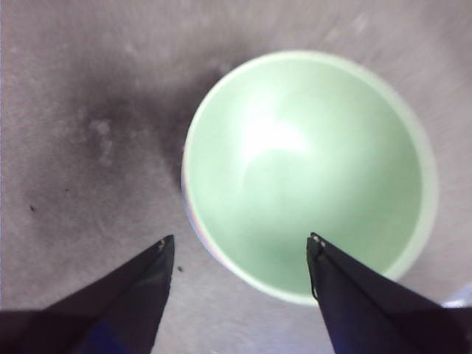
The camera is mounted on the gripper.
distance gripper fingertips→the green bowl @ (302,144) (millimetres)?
177 mm

